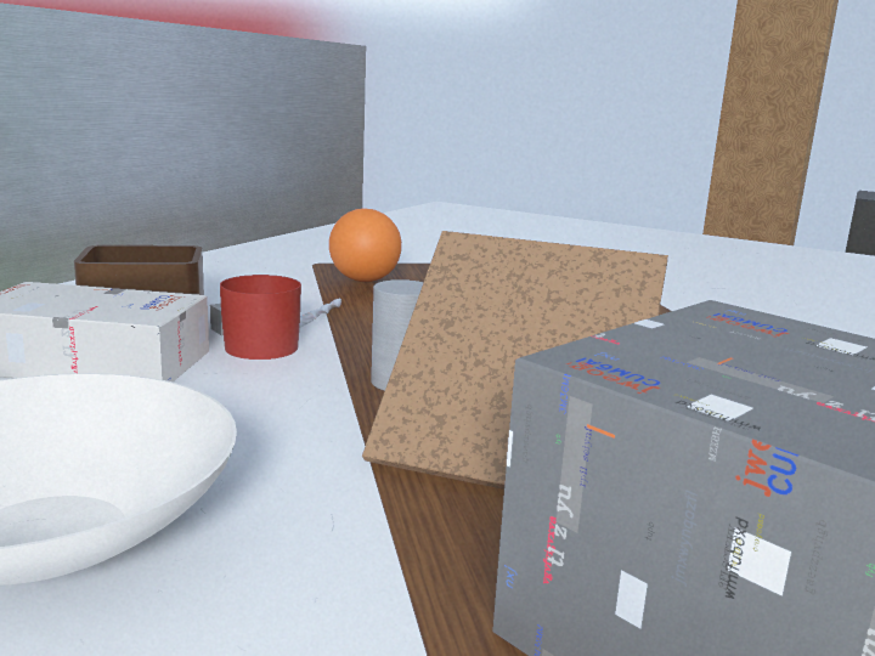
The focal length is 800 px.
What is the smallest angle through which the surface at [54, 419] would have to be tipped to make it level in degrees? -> 44
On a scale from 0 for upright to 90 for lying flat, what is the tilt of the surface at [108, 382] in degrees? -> 20
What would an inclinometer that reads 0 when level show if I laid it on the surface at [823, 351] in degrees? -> 0
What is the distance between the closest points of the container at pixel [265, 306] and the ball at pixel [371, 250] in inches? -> 5.9
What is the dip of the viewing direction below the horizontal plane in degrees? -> 17
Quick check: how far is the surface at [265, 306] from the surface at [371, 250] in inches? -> 8.0
